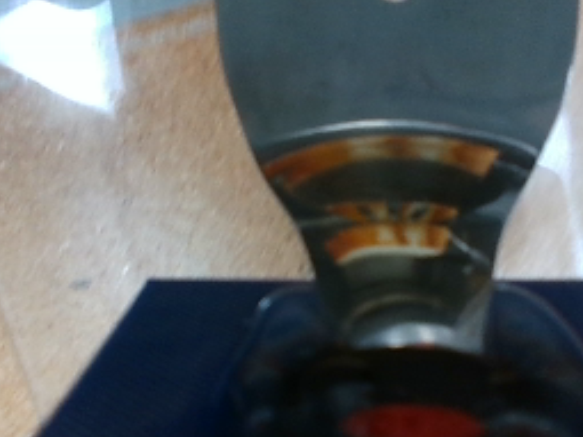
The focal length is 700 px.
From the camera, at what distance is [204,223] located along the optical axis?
0.784 ft

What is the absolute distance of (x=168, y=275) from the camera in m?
0.24

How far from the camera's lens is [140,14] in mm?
170

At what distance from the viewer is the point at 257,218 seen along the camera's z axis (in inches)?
9.33

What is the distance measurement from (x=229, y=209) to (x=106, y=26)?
0.269 feet

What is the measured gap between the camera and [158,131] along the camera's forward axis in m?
0.24

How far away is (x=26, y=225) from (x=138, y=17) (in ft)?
0.34

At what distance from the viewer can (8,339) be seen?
0.818ft

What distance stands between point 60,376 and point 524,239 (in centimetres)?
16.5

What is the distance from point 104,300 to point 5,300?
34 millimetres

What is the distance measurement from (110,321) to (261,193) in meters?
0.07

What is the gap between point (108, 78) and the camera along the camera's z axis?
9.40 inches

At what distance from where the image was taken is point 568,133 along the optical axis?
225 millimetres

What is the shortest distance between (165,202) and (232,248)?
0.03 meters

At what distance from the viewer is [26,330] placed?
24.8 centimetres

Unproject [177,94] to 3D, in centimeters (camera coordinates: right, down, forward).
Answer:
(-3.8, -4.1, 23.7)

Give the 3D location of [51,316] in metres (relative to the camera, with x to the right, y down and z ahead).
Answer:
(-0.082, 0.034, 0.247)

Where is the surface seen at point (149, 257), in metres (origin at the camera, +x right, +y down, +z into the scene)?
(-0.048, 0.013, 0.242)
